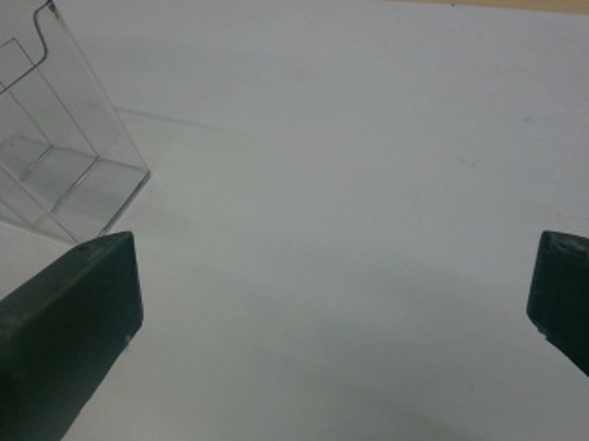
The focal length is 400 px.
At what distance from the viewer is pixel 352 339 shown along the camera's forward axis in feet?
0.538

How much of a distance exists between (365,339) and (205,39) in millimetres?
275

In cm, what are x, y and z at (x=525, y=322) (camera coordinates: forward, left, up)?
(15.8, -9.2, -4.1)

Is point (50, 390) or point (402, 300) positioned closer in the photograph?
point (50, 390)

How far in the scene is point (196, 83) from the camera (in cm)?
28.9

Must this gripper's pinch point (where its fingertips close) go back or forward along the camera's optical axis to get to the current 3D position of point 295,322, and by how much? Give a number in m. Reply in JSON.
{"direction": "forward", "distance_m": 0.059}

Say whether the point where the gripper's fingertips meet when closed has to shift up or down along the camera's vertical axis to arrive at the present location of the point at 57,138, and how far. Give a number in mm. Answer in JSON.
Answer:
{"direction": "up", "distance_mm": 43}

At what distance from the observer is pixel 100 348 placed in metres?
0.074

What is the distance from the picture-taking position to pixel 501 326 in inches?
6.26

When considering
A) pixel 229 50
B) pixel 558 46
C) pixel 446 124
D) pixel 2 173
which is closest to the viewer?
pixel 2 173

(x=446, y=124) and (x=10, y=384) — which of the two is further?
(x=446, y=124)

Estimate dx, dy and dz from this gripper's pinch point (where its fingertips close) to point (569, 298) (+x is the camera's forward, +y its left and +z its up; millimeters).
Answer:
(-36, -44, -9)

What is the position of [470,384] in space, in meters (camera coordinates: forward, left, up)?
(0.148, -0.065, -0.061)

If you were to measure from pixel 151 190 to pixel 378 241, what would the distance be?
0.431ft

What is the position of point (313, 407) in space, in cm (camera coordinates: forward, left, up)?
(15.1, -0.7, -7.0)

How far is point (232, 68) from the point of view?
29.4 cm

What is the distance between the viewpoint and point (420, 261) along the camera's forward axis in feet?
0.591

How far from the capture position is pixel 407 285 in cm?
17.4

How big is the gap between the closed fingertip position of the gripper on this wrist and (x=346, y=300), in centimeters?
7.0

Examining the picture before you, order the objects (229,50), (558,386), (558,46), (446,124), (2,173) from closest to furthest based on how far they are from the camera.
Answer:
(558,386) < (2,173) < (446,124) < (558,46) < (229,50)

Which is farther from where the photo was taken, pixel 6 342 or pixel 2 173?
pixel 2 173

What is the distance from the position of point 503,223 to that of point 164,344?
0.536ft

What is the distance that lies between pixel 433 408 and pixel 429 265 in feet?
0.197

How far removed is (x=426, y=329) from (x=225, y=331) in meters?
0.084

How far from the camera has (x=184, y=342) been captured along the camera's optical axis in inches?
6.80

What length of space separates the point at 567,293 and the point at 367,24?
11.03 inches

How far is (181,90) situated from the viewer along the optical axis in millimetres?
286
